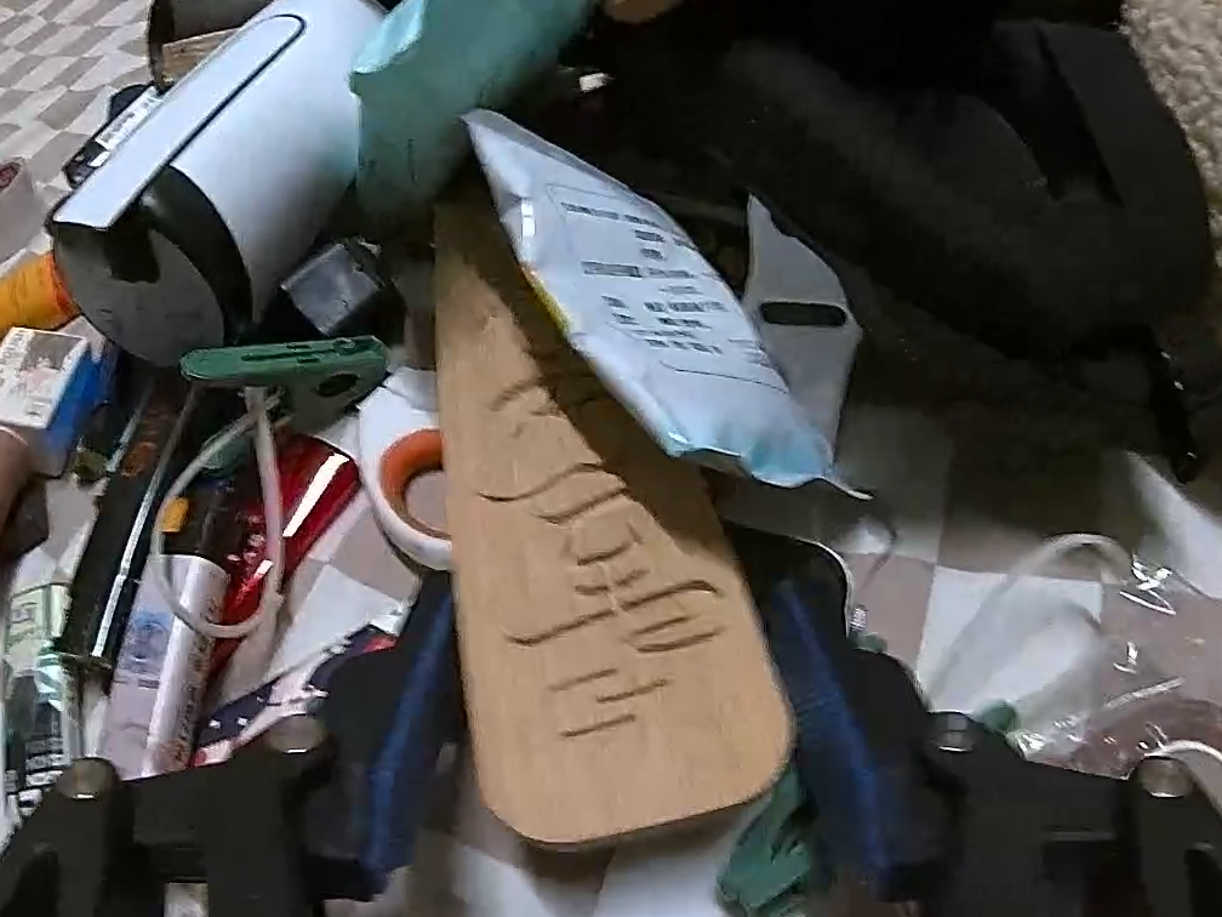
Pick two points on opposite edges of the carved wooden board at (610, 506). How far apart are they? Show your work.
Actual size ≈ 4.1 cm
Edges: (452, 538), (704, 488)
Size in the image = sqrt((704 - 452)^2 + (538 - 488)^2) = 257 px
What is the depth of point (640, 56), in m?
0.16
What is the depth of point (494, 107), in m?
0.16
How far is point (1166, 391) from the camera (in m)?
0.11
